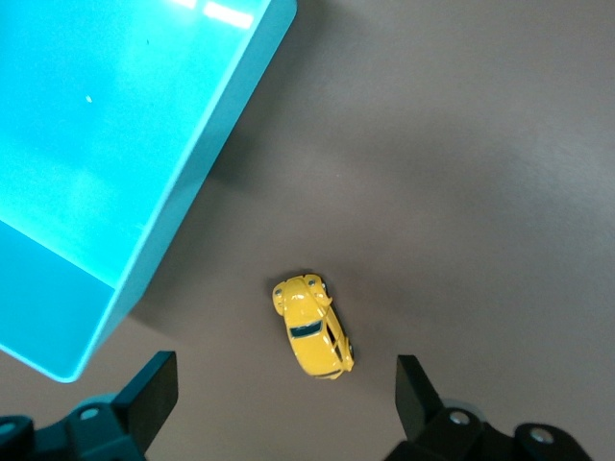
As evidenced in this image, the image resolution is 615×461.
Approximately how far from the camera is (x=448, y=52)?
0.832 feet

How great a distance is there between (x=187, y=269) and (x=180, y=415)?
186 mm

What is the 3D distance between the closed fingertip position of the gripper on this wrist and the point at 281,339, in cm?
20.0

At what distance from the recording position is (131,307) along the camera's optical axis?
13.17 inches

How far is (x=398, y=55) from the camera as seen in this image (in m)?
0.26

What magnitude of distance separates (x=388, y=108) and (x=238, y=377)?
29.5 cm

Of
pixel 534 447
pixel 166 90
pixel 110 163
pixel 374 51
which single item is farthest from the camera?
pixel 110 163

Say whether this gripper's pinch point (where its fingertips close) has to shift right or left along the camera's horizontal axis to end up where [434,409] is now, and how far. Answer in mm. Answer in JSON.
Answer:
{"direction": "right", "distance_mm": 49}

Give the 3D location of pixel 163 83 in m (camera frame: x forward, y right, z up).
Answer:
(0.284, -0.113, 0.116)

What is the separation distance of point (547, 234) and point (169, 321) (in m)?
0.35

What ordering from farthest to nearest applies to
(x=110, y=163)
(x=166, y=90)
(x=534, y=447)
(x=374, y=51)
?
(x=110, y=163) > (x=166, y=90) > (x=374, y=51) > (x=534, y=447)

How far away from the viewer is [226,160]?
0.30 m

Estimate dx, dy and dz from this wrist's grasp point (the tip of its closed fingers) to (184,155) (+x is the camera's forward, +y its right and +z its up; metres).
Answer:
(0.038, -0.058, 0.106)

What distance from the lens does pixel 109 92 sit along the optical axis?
29.1 cm

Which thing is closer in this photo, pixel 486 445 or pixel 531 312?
pixel 486 445

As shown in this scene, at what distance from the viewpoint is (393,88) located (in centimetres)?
26.6

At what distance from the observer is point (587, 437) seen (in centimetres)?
35.7

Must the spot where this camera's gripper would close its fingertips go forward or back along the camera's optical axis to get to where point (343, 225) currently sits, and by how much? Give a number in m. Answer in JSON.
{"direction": "forward", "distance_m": 0.145}

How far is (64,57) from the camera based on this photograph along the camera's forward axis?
0.937 ft

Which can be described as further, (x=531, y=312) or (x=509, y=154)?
(x=531, y=312)

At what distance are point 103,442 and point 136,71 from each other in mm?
272

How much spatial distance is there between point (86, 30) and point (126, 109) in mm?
60

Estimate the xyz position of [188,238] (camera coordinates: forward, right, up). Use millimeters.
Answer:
(331, -108, -4)

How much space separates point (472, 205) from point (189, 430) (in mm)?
383

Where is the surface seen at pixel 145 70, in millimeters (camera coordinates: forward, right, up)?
(282, -126, 125)

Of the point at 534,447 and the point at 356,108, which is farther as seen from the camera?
the point at 356,108

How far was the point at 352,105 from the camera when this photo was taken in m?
0.27
